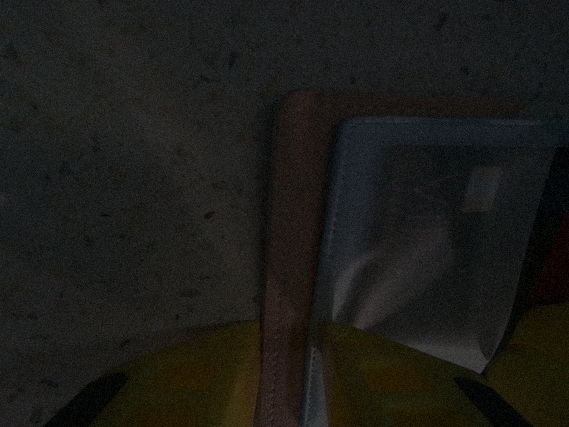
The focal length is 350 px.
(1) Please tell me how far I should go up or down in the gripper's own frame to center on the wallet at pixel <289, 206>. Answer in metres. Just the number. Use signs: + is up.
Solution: 0.04
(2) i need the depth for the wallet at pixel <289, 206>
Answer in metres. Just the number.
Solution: 0.07
